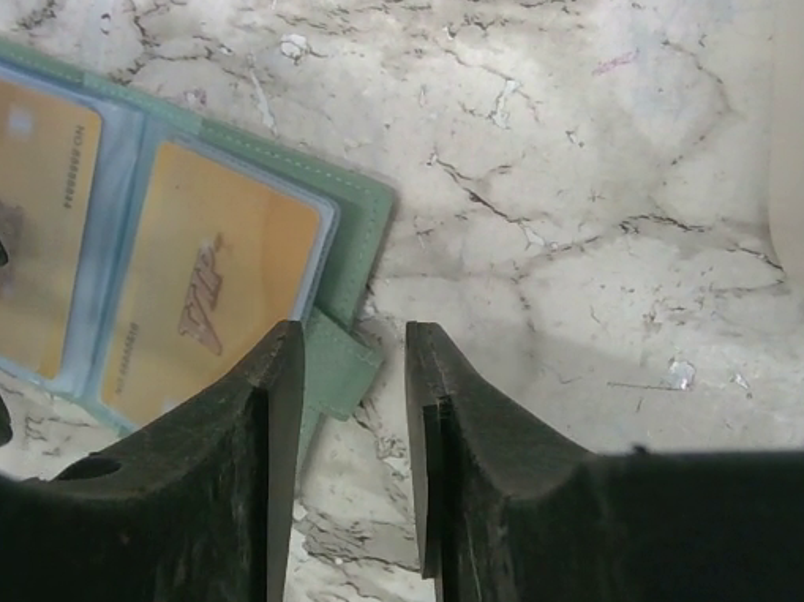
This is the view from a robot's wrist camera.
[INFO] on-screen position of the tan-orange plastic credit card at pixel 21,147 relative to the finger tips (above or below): above
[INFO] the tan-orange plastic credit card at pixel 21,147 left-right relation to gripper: left
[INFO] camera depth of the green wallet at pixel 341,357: 0.190 m
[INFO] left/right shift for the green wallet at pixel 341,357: 0.006 m to the left
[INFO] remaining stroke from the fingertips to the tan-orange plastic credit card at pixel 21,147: 0.071 m
